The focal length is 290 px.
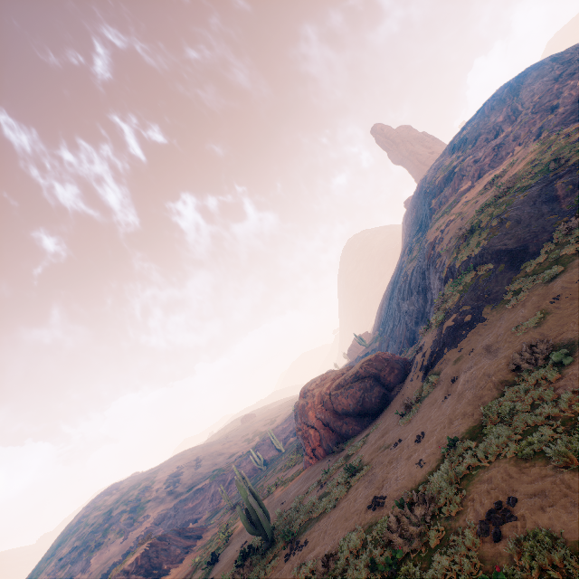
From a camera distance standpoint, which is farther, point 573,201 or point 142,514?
point 142,514

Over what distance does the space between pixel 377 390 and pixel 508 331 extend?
370 inches

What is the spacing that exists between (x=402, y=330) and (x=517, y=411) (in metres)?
37.3

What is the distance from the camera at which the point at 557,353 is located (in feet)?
26.9

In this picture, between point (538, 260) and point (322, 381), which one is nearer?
point (538, 260)

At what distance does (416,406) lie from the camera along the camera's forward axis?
14.4 m

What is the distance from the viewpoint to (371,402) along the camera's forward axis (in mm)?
19500

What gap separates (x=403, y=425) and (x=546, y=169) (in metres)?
20.9

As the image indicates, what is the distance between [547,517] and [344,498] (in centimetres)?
838

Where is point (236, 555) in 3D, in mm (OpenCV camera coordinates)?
(-2861, 14401, 15648)

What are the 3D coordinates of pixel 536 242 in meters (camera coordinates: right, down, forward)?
(13.52, -2.55, 15.82)

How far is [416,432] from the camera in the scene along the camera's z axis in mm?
11625

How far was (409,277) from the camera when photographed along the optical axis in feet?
144

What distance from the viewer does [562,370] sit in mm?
7852

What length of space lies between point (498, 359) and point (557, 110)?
132 feet

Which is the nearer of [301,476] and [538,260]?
[538,260]

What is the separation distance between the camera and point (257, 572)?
11.2m

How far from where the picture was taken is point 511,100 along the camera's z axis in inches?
1812

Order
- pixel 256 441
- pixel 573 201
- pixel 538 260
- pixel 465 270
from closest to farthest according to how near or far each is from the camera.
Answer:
pixel 538 260 < pixel 573 201 < pixel 465 270 < pixel 256 441

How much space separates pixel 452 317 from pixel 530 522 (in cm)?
1422

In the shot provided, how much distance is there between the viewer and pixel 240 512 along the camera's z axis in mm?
13023

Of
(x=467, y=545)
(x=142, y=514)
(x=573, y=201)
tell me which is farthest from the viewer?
(x=142, y=514)

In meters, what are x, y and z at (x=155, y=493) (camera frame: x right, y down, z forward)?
(-27.76, 42.15, 59.81)
